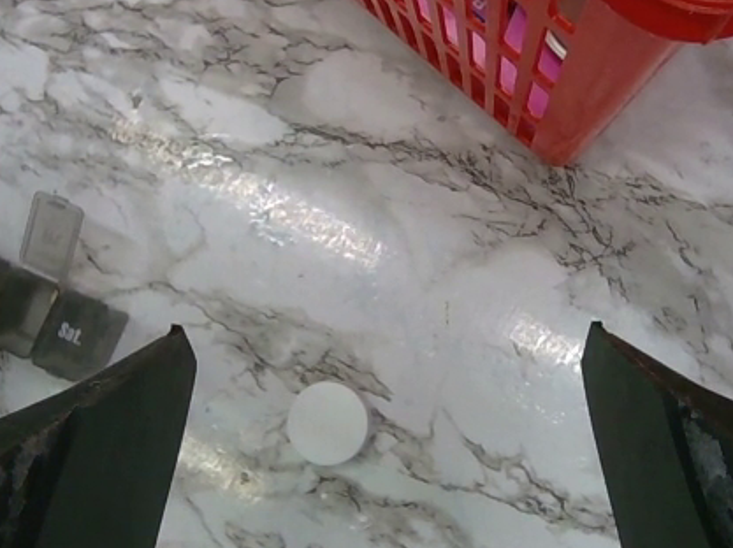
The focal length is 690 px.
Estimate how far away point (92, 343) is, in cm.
32.7
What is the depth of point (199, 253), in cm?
35.3
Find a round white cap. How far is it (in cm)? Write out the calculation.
Location: (329, 422)
Edge pixels: (327, 382), (327, 464)
Span in the image = 464 - 382 = 82 px
Real span ~ 3.8 cm
Distance from the camera = focal length * real span / span in the image = 690 * 3.8 / 82 = 32.0 cm
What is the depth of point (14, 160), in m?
0.370
